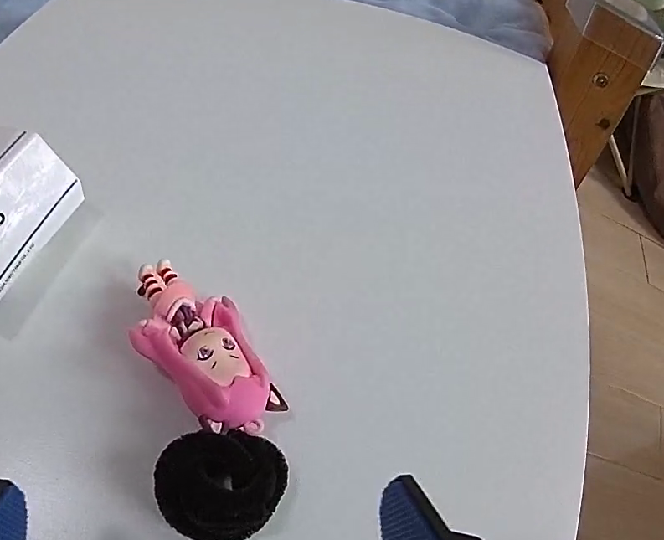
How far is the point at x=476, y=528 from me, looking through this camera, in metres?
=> 0.146 metres
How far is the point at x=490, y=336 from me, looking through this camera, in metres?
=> 0.186 metres
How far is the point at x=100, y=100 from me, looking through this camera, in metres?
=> 0.228 metres
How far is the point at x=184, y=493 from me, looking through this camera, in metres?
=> 0.123 metres
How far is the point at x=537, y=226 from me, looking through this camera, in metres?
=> 0.224 metres
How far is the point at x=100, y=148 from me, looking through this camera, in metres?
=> 0.208 metres
